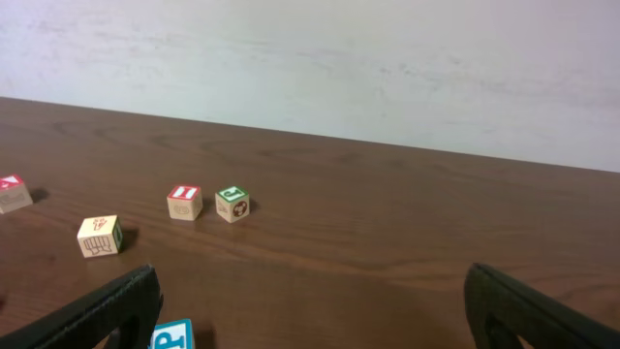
The distance from the camera to the point at (345, 179) is 48.7 cm.
Of the point at (17, 60) and the point at (598, 308), the camera is farther from the point at (17, 60).
Along the camera's viewing axis, the point at (258, 167) is 50.1 cm out.
The point at (70, 322) has a depth from the camera of 6.3 cm.
